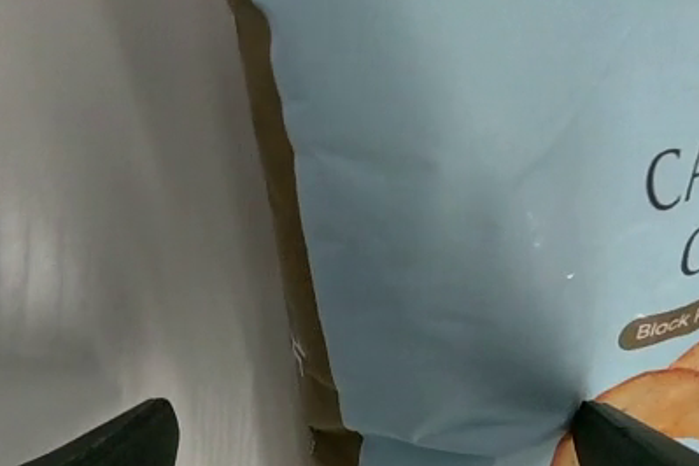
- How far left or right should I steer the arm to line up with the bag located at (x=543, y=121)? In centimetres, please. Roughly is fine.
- 3 cm right
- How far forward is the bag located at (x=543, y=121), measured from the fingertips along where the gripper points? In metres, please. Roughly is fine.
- 0.02 m
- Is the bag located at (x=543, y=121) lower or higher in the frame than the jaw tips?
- higher
